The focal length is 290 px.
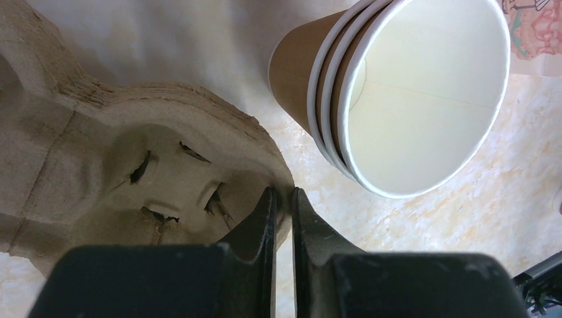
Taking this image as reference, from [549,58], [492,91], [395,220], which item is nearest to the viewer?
[492,91]

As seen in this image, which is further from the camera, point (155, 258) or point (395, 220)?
point (395, 220)

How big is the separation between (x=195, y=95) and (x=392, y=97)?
11.6 centimetres

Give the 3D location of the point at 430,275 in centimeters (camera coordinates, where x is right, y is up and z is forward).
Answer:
(1.6, -1.3, 3.2)

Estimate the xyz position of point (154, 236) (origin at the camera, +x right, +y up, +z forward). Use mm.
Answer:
(-75, -45, 163)

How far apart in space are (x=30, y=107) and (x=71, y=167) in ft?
0.087

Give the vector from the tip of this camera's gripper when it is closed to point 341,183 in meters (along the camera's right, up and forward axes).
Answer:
(0.053, -0.004, 0.123)

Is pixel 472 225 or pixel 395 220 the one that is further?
pixel 472 225

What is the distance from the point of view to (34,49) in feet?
0.345

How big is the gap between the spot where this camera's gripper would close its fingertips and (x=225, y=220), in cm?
4.6

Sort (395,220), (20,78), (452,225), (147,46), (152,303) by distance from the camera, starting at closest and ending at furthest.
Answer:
(152,303) → (20,78) → (147,46) → (395,220) → (452,225)

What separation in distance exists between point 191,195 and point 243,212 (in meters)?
0.035

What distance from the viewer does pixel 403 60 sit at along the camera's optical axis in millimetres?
161

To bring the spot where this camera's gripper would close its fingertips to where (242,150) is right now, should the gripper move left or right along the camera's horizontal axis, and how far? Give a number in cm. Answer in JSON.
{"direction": "left", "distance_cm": 2.0}

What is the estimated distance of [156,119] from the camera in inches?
4.77

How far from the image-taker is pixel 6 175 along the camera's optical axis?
108 millimetres

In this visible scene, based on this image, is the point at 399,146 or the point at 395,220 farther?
the point at 395,220

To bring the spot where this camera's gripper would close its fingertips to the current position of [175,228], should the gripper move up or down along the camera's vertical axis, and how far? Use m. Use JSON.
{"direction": "down", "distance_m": 0.023}

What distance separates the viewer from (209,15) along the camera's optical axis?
176 millimetres

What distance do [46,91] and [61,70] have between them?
1.1 centimetres

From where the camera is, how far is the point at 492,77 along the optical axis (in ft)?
0.424

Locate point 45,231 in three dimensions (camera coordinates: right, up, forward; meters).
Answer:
(-0.107, -0.032, 0.126)

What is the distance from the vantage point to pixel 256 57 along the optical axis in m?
0.198

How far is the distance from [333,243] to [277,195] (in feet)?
0.223

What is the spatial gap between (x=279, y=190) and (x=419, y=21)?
4.18 inches

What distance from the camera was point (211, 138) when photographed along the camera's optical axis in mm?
130

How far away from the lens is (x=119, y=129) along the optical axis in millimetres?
123
